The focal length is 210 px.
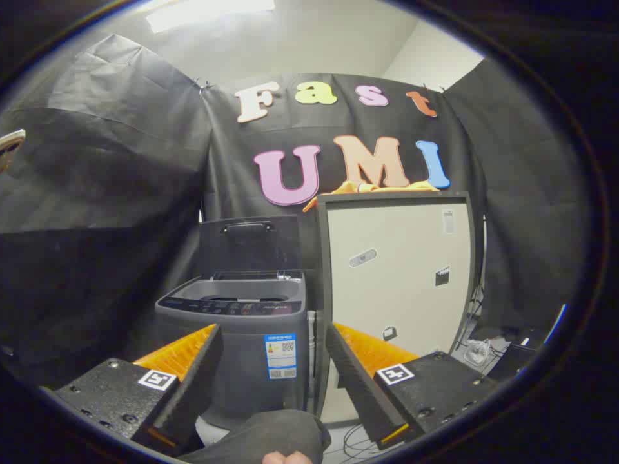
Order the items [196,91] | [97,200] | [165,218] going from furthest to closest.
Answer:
1. [196,91]
2. [165,218]
3. [97,200]

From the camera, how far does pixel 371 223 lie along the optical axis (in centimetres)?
38.6

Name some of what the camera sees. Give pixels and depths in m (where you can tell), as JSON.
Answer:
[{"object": "grey top-loading washing machine", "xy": [239, 335], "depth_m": 0.339}, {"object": "tall white cabinet", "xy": [397, 270], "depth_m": 0.388}, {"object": "orange garment", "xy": [368, 188]}]

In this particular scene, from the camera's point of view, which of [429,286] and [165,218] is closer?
[429,286]

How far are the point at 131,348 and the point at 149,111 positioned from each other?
961 millimetres

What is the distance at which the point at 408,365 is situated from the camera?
0.070 meters

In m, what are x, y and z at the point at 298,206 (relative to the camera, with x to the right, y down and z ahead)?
(-0.044, -0.127, 0.914)

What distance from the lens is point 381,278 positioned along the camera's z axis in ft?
1.270

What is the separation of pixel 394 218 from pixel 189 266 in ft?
2.366

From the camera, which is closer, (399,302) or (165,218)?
(399,302)

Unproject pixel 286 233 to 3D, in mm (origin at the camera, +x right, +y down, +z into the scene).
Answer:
(-73, 6, 678)

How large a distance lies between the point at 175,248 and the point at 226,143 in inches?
24.66

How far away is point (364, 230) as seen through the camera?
15.19 inches

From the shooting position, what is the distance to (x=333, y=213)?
38.3cm

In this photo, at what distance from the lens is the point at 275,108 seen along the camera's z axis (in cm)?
91.0

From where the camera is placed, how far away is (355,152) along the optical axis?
2.927ft

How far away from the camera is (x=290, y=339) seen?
0.349 metres

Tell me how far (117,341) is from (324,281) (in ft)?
2.138
